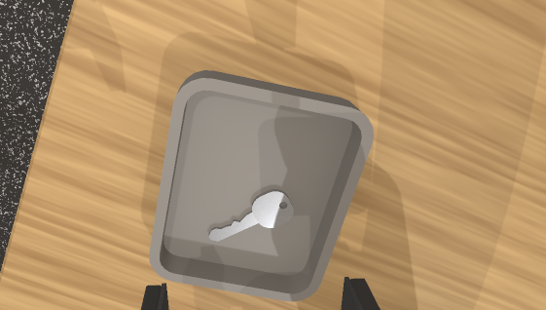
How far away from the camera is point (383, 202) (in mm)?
222

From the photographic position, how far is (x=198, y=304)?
236 mm

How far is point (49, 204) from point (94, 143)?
0.043 meters

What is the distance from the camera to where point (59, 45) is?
92.8cm

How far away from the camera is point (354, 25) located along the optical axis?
0.189 m

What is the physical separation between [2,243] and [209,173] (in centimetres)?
116.9

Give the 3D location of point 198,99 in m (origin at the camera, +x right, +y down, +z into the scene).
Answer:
(-0.034, -0.025, 0.191)

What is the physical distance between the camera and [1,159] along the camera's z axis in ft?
3.302

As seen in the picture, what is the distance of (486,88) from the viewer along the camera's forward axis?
8.09 inches

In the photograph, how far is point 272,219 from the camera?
0.213 meters

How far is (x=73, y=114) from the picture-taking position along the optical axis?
19.0cm

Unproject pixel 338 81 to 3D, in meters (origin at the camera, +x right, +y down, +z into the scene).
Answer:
(0.029, -0.033, 0.197)
